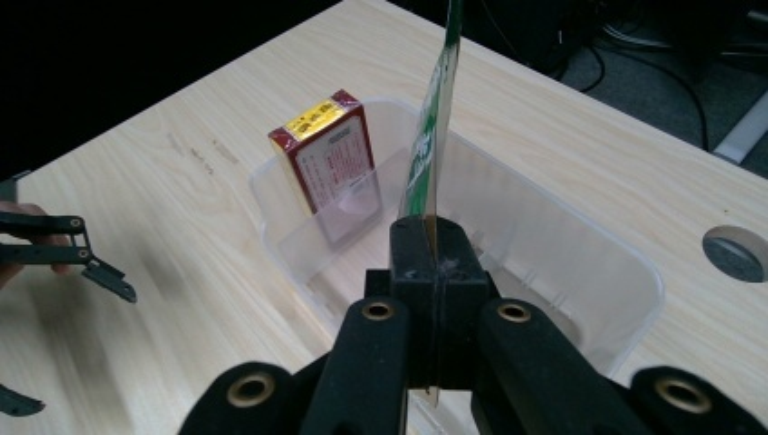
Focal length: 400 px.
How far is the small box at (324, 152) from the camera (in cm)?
26.5
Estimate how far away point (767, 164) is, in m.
1.129
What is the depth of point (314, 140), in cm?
24.0
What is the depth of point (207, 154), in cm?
42.1
